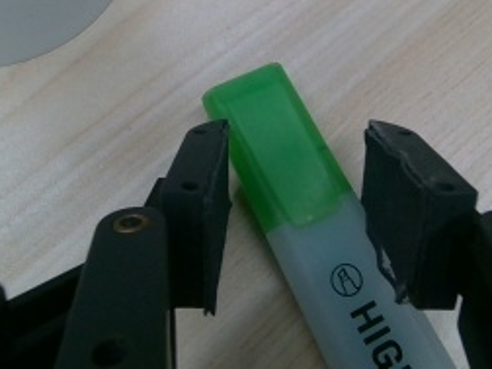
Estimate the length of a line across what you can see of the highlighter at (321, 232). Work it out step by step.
Actual size ~ 2.4 cm
Edges: (276, 259), (362, 209)
Size in pixels = sqrt((362 - 276)**2 + (259 - 209)**2) = 99 px
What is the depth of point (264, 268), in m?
0.109
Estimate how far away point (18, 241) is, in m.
0.109
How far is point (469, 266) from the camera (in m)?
0.070
